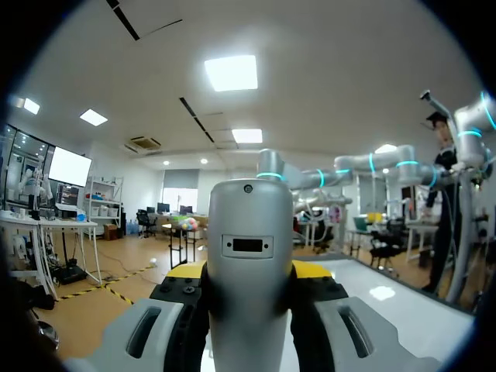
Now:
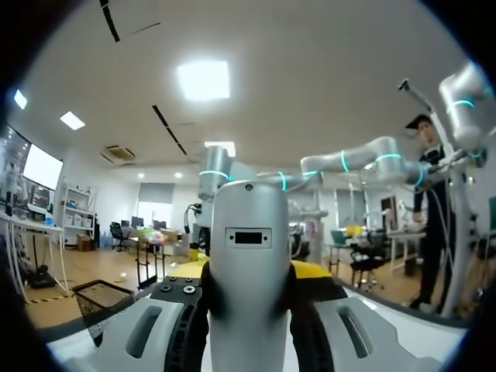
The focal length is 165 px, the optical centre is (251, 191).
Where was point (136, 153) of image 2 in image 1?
[162, 143]
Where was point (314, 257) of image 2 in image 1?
[337, 242]
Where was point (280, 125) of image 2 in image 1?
[306, 114]
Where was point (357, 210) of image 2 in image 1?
[378, 197]
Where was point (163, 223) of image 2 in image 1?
[189, 208]
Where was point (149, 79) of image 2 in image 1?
[174, 73]
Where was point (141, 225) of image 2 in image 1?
[167, 210]
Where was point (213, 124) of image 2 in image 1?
[240, 113]
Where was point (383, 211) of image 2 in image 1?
[403, 199]
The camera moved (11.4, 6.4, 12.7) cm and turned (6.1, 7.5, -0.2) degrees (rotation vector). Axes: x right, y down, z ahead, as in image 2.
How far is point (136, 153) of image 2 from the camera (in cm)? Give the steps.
In image 1: (162, 143)
Lens distortion: too large to triangulate
Depth ~ 328.7 cm
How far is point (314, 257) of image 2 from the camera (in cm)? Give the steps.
In image 1: (337, 242)
Lens distortion: too large to triangulate
Depth ~ 203.4 cm
